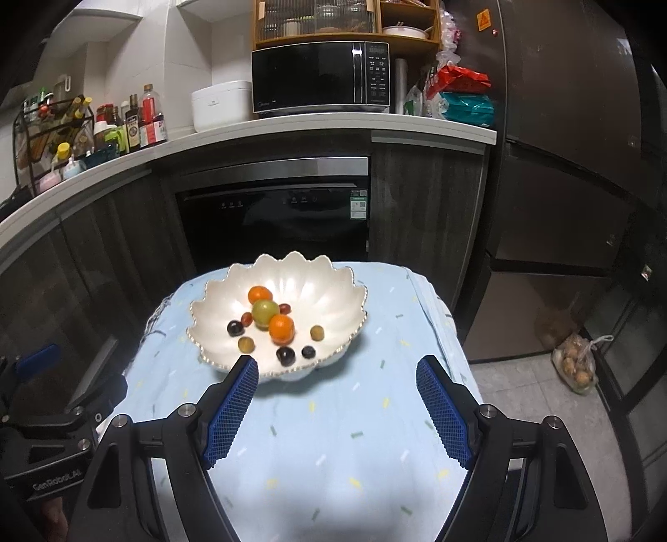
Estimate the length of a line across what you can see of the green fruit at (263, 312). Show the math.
Actual size ≈ 4.6 cm
Edge pixels: (255, 323), (272, 300)
Size in pixels = √((272 - 255)² + (323 - 300)²) = 29 px
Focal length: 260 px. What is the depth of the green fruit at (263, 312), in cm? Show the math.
Depth = focal length · actual size / size in pixels = 260 · 4.6 / 29 = 41.2 cm
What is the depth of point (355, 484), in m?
0.213
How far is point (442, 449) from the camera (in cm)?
23.5
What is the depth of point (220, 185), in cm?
62.2
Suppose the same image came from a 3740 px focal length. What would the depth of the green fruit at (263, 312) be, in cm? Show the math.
Depth = focal length · actual size / size in pixels = 3740 · 4.6 / 29 = 593.2 cm
